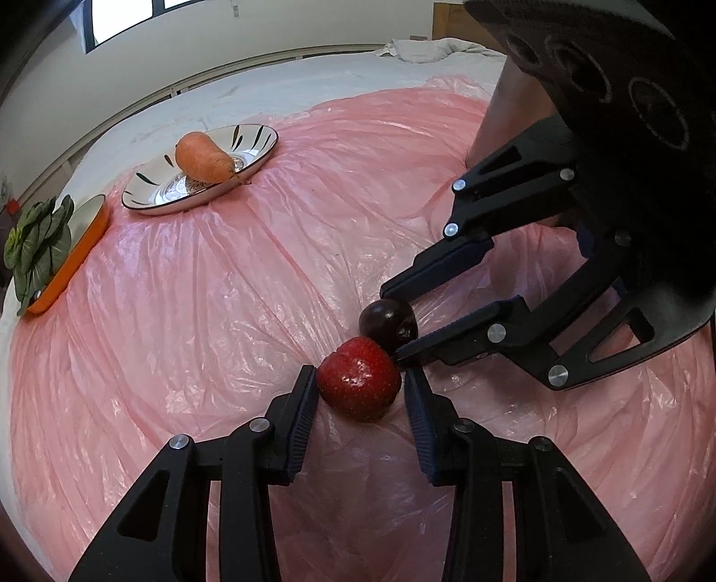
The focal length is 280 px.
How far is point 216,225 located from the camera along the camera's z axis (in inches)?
6.72

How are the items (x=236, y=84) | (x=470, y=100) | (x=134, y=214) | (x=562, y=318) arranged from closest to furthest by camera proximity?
(x=562, y=318)
(x=134, y=214)
(x=470, y=100)
(x=236, y=84)

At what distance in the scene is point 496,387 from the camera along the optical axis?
110 millimetres

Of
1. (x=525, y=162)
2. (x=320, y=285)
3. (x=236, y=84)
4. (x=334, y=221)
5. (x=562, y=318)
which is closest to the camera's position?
(x=562, y=318)

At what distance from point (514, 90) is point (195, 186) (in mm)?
302

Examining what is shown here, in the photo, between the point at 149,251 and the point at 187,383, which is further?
the point at 149,251

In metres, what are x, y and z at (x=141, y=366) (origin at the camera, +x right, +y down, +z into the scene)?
(-0.108, 0.032, 0.102)

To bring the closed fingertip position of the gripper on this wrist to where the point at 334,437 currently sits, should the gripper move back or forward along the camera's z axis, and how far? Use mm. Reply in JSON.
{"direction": "back", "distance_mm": 29}

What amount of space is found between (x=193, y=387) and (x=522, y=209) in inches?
6.45

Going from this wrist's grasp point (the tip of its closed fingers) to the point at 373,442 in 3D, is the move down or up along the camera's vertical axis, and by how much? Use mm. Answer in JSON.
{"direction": "down", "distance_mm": 22}

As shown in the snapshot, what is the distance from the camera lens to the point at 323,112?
297 mm

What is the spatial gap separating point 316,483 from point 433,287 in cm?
10.2

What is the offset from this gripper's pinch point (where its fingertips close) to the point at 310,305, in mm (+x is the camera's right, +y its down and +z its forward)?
(-24, -33, 1)

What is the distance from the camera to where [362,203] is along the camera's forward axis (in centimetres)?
17.9

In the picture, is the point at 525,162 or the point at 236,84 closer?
the point at 525,162

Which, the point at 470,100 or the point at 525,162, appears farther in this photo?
the point at 470,100

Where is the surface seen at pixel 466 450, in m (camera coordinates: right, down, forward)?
(0.030, 0.042, 0.066)

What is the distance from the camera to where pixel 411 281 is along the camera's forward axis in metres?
0.125

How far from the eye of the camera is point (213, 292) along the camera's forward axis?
132 millimetres

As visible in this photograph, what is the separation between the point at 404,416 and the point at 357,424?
0.067 ft

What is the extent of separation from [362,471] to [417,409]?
0.113 feet

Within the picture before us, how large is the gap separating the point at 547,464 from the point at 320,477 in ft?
0.267

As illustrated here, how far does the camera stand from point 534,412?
10.1 centimetres

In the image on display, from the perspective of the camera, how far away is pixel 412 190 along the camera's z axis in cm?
18.9

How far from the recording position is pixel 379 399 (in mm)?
98

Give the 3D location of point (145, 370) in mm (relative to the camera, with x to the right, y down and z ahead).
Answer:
(-104, 33, 101)

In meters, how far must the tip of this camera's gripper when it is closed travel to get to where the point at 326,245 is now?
0.075
